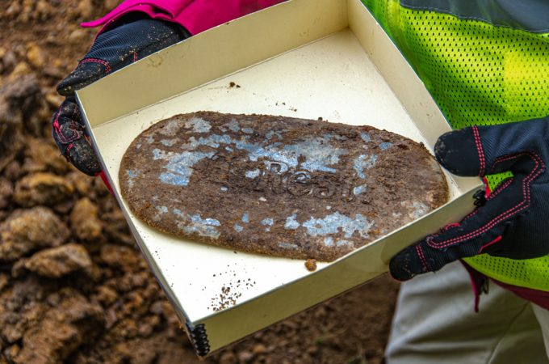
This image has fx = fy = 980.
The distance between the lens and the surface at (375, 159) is 26.3 in.
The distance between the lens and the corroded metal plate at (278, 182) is 26.1 in.
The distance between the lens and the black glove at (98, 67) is 27.4 in.
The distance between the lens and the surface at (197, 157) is 26.8 in.
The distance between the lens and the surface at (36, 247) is 31.3 in.
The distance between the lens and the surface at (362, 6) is 28.1 in.
